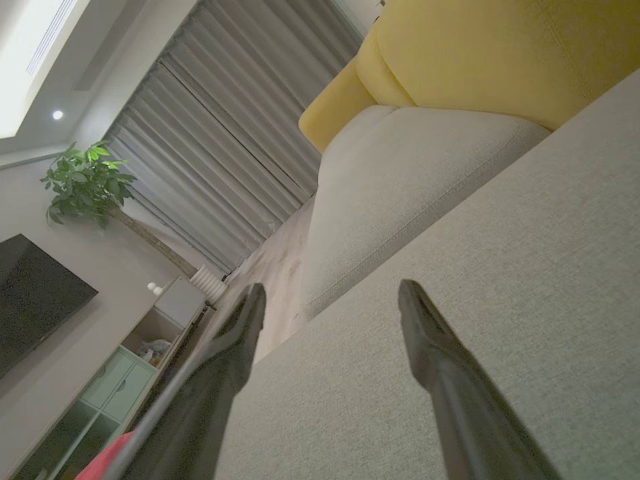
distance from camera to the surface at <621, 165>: 0.8 ft
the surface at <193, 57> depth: 11.0 ft
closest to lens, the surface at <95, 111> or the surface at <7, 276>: the surface at <7, 276>
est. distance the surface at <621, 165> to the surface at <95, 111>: 14.2 ft
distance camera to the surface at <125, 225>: 10.6 ft
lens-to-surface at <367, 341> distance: 1.0 ft
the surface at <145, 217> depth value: 12.6 ft
